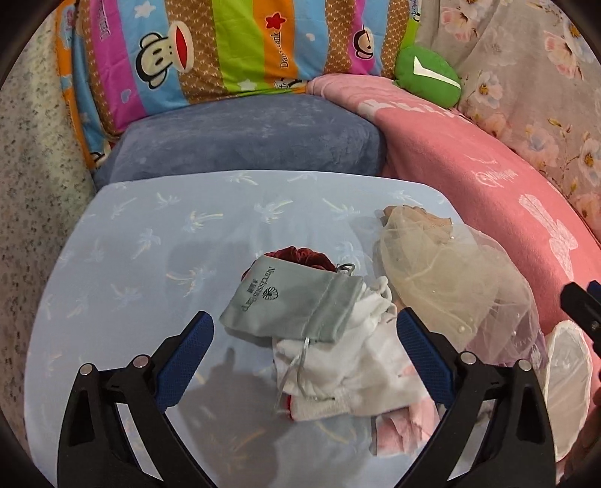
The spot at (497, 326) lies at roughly 0.158 metres from the camera.
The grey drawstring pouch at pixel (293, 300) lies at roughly 0.166 metres from the camera.
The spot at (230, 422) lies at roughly 0.135 metres from the camera.
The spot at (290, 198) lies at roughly 0.305 metres from the camera.
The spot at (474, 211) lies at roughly 0.372 metres from the camera.
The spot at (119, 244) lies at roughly 0.233 metres from the camera.
